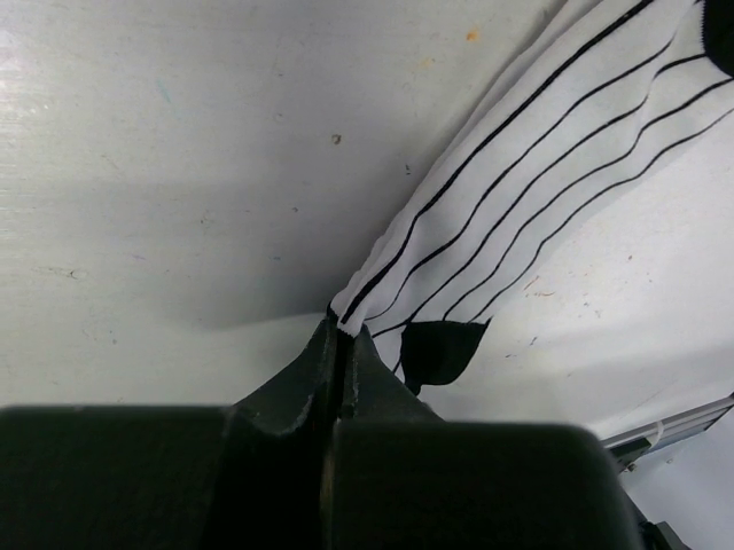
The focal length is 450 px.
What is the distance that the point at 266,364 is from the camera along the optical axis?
0.17 meters

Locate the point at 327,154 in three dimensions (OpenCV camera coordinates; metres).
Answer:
(-0.010, -0.033, 0.120)

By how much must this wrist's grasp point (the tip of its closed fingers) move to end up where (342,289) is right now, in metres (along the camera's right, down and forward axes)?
(-0.002, -0.014, 0.008)

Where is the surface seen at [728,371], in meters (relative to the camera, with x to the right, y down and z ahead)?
(0.387, 0.100, 0.472)

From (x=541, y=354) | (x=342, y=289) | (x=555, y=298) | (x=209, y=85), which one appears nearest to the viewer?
(x=209, y=85)

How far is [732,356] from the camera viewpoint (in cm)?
43.8

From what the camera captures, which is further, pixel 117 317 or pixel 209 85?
pixel 117 317

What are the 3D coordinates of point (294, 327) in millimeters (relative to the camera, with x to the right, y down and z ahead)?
(-25, 17, 160)

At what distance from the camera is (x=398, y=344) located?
7.29 inches

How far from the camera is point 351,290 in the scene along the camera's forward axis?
0.15 m

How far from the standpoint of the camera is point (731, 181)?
0.21 meters

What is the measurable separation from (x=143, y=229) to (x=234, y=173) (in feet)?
0.09

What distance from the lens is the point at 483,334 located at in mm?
204

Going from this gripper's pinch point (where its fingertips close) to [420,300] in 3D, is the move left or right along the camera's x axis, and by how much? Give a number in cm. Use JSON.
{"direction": "right", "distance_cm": 2.7}

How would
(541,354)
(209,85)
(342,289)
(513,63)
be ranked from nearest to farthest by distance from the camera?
(209,85), (513,63), (342,289), (541,354)

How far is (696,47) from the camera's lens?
141mm

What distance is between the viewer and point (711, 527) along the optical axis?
0.62m

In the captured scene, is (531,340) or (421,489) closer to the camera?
(421,489)

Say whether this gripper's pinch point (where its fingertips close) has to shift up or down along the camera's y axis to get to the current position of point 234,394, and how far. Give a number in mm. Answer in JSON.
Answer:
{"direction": "down", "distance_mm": 27}

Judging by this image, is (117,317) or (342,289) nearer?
(117,317)

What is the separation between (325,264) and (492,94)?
0.234ft

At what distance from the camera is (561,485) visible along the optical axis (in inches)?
1.19

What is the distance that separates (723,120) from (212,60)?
19.6cm

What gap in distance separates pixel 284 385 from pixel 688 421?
0.64 metres

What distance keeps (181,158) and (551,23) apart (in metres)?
0.10

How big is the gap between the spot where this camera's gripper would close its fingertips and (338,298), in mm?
12
